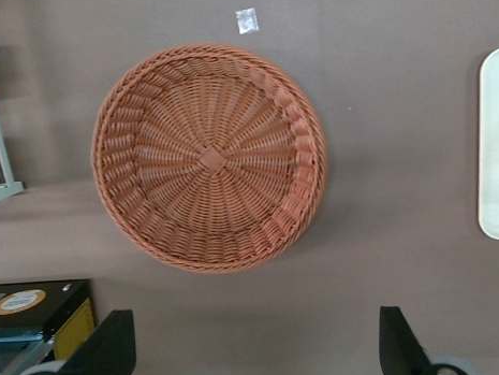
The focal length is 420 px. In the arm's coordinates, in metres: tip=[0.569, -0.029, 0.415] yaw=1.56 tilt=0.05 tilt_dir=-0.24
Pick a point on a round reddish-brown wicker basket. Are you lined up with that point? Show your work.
Round reddish-brown wicker basket: at (208, 157)
Going straight down, the gripper lands at: (277, 138)
Offset right in the picture ~ -0.093 m
Offset up in the picture ~ -0.025 m
Picture right, in the arm's axes = (cos(yaw), sin(yaw)) = (cos(1.56), sin(1.56)) = (0.011, 1.000)
Picture up, in the arm's axes = (-sin(yaw), cos(yaw)) = (-1.000, 0.011)
Move = offset right * picture right + offset up * picture up = -0.093 * (0.011, 1.000) + (-0.025) * (-1.000, 0.011) = (0.024, -0.093) m
New position = tip + move = (0.569, -0.029) + (0.024, -0.093) = (0.593, -0.122) m
Distance to move = sqrt(0.024**2 + (-0.093)**2) = 0.096 m
Lined up (within 0.02 m)? 0.096 >= 0.02, so no
